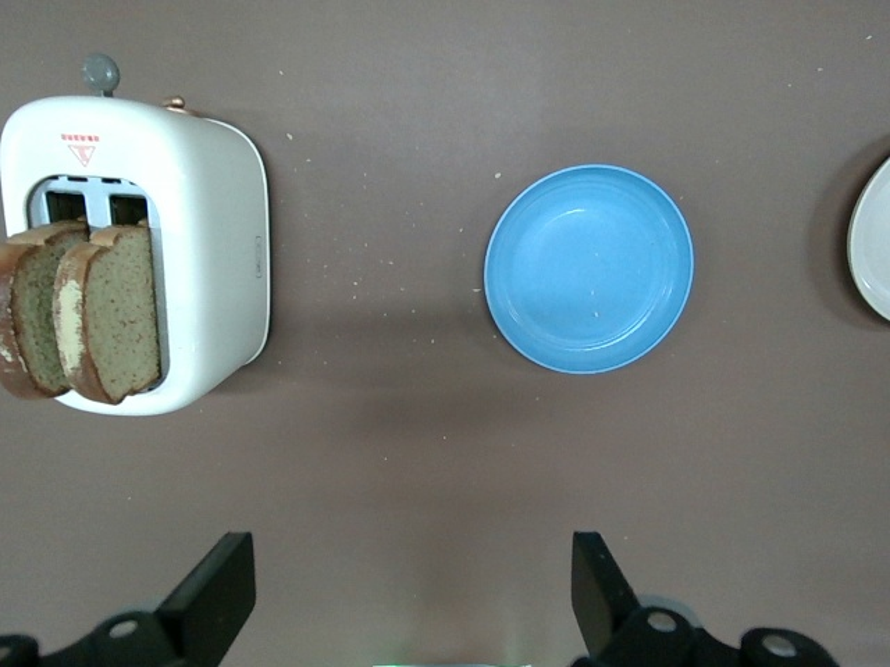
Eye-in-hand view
approach-axis distance from the jaw tips to the blue plate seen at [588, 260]	368 millimetres.
fingertip move to the white toaster	Left by 210 millimetres, up by 162 millimetres and forward by 195 millimetres.
depth of the bread slice seen at [32, 374]	317 millimetres.
wrist-cam fingertip alignment to the blue plate	Right by 145 millimetres and up by 107 millimetres.
